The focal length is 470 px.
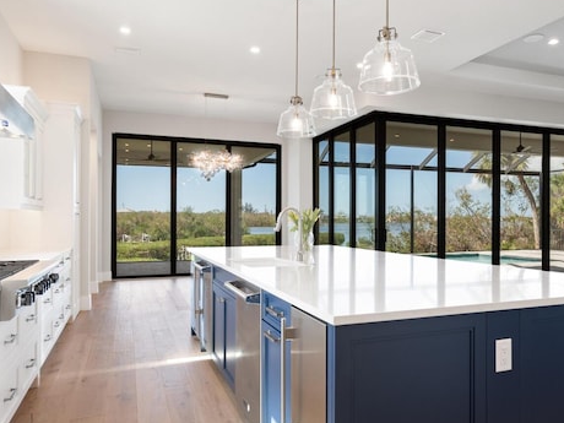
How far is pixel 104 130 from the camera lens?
8.91 metres

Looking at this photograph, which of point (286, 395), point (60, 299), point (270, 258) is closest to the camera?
point (286, 395)

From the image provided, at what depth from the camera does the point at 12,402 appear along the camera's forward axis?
2606mm

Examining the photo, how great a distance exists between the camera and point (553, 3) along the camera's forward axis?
4009 mm

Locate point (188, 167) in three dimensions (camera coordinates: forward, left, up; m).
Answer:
(9.51, 1.84, 0.87)

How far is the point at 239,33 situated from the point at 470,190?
14.7 ft

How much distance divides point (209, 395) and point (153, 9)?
11.4 feet

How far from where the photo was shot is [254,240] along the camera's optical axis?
390 inches

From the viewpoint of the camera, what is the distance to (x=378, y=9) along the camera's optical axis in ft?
14.2

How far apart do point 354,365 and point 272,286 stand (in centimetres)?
62

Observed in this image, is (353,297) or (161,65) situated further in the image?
(161,65)

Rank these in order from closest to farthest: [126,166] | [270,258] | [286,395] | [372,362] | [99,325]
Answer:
[372,362] → [286,395] → [270,258] → [99,325] → [126,166]

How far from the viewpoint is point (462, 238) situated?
736 centimetres

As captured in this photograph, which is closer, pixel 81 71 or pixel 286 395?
pixel 286 395

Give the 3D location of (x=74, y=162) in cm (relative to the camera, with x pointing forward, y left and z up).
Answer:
(529, 223, 52)

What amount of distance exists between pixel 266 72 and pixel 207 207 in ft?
12.9

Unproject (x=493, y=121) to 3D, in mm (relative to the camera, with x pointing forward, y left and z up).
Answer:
(7480, -3497, 1477)

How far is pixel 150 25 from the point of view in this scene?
4877 mm

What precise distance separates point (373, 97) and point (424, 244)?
2413 millimetres

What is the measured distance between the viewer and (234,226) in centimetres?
981

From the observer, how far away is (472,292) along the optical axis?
175 centimetres

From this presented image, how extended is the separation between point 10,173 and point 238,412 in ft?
9.52

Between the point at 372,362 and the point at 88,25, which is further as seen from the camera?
the point at 88,25
